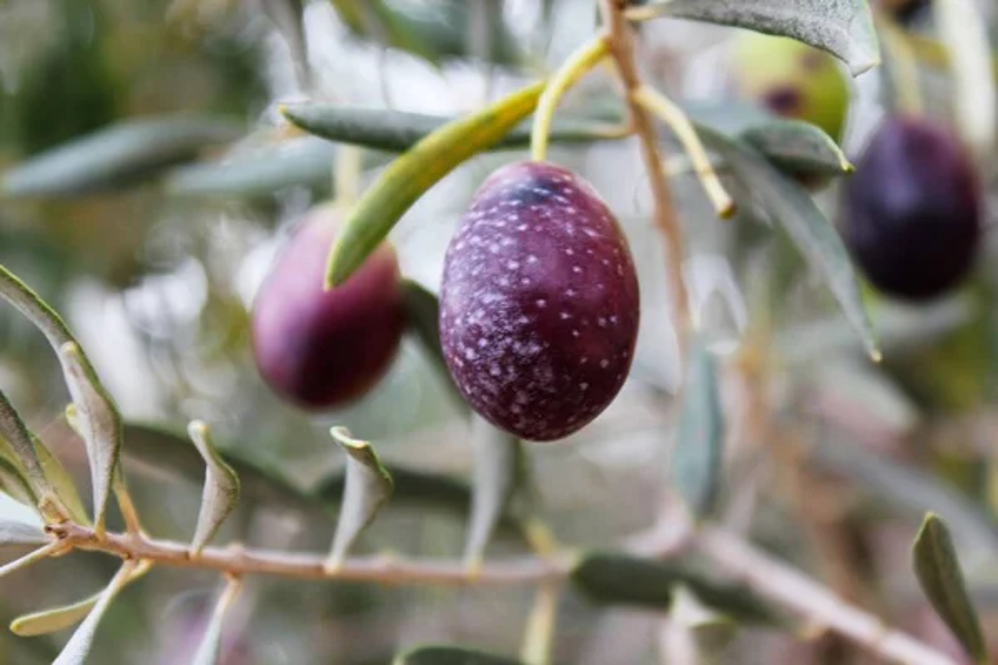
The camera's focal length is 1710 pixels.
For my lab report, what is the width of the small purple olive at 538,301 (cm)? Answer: 1.4
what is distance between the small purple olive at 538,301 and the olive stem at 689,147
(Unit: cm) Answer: 2.3
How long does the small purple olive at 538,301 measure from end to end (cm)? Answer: 2.0
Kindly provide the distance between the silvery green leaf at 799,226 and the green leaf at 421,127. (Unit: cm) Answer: 3.2
